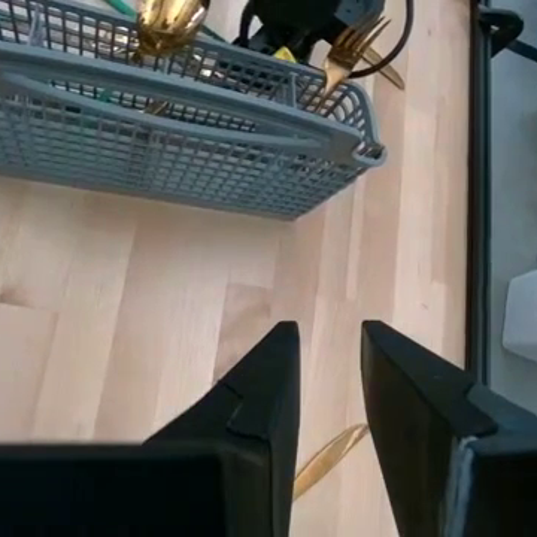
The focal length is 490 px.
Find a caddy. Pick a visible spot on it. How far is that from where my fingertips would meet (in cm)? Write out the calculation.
Where the fingertips would meet: pixel (330, 350), depth ≈ 10.9 cm
Caddy: pixel (143, 161), depth ≈ 37.5 cm
Ahead = object depth - fingertip depth = 37.5 - 10.9 = 26.6 cm
Right of the fingertips ≈ -11.8 cm
Down from the fingertips ≈ -10.0 cm
Total distance = sqrt(ahead^2 + right^2 + down^2) = sqrt(26.6^2 + (-11.8)^2 + (-10.0)^2) = 30.8 cm
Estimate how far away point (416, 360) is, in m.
0.08
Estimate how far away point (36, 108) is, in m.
0.30
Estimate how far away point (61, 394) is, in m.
0.40
